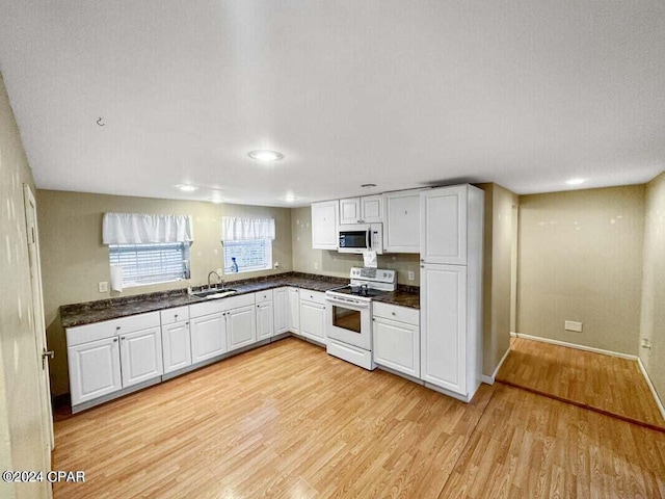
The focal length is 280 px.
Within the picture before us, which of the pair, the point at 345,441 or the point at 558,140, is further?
the point at 345,441

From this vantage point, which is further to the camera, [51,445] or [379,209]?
[379,209]

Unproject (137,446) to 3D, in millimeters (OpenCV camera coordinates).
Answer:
(-1606, 1623, 2285)

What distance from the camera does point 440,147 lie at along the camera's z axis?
1.77 m

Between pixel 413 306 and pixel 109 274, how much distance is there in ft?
11.8

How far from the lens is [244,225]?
4633 millimetres

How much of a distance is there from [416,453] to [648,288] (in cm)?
312

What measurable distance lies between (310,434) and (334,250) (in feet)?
8.54

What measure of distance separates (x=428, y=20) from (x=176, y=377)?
4.06 meters

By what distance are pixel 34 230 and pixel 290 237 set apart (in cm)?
363

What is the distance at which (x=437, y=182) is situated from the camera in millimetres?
2945

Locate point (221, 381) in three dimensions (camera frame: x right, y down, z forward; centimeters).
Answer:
(-132, 156, 330)

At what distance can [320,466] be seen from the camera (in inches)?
81.2

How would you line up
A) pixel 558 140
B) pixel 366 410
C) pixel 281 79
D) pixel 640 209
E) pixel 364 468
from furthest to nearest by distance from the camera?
pixel 640 209, pixel 366 410, pixel 364 468, pixel 558 140, pixel 281 79

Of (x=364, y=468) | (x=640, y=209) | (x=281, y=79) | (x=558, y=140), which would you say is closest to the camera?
(x=281, y=79)

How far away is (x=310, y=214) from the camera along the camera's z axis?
5.05 meters

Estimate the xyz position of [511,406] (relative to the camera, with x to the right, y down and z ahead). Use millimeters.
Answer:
(1757, 1543, 2717)

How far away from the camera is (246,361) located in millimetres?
3807

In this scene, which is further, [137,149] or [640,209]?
[640,209]

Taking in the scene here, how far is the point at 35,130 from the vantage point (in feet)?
4.50

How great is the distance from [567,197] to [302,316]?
4.12 m

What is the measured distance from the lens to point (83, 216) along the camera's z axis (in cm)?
315

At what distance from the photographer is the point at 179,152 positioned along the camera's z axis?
181 cm
